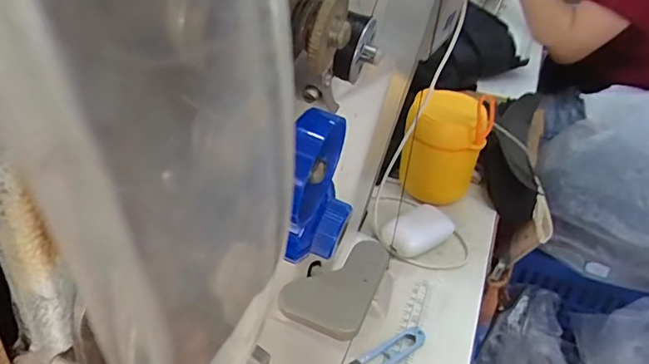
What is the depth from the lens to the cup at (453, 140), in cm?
62.1
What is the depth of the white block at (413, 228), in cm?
59.2
